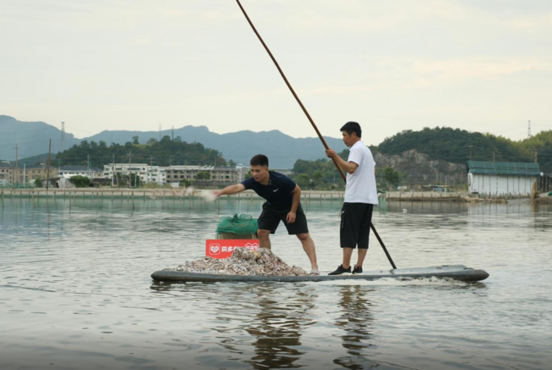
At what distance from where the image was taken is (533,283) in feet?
29.7

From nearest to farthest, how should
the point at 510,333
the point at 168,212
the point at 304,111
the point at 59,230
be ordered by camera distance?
the point at 510,333, the point at 304,111, the point at 59,230, the point at 168,212

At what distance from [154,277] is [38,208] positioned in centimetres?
4562

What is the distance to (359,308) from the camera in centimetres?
701

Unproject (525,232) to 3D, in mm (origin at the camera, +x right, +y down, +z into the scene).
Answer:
(8560, 1642, 21484)

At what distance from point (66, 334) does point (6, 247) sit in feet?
33.9

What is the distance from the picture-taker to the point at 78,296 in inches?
306

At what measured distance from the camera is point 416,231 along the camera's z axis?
22922 mm

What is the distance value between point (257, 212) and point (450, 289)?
40758 mm

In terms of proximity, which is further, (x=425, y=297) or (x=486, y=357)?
(x=425, y=297)

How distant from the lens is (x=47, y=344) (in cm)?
527

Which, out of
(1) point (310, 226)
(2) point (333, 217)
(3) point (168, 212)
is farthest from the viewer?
(3) point (168, 212)

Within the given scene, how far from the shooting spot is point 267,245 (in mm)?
9453

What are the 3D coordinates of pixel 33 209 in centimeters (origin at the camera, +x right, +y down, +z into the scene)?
(-1838, 184, 4750)

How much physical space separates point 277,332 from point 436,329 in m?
1.51

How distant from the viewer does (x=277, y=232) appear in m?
22.8

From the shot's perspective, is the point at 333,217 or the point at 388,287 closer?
the point at 388,287

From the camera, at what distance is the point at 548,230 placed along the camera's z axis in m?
22.8

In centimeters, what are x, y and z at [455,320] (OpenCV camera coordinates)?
(182, 137, 636)

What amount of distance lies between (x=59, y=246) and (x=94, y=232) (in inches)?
209

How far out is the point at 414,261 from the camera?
491 inches

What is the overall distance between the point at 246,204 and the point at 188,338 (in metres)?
70.2

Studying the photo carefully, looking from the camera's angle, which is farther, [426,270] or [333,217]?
[333,217]
